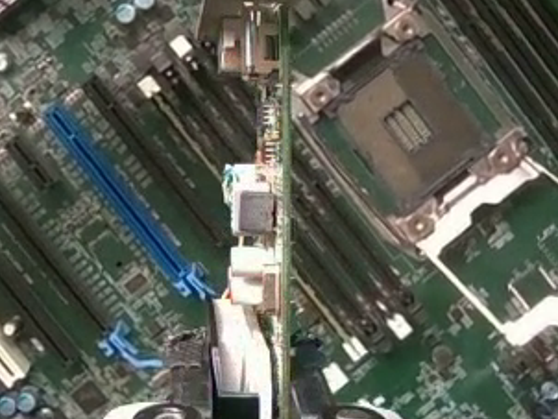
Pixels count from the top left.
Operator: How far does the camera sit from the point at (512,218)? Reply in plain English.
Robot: The distance from the camera to the point at (512,218) is 33.4 cm.
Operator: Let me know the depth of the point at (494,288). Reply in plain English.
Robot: From where the picture was taken, the point at (494,288) is about 33.6 cm away.
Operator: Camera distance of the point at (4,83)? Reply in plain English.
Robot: Looking through the camera, the point at (4,83) is about 29.8 cm away.
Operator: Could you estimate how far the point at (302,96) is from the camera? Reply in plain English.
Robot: The point at (302,96) sits 31.1 cm from the camera.
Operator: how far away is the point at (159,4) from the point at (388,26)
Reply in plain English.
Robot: A string stretched from the point at (388,26) to the point at (159,4) would measure 9.8 cm.
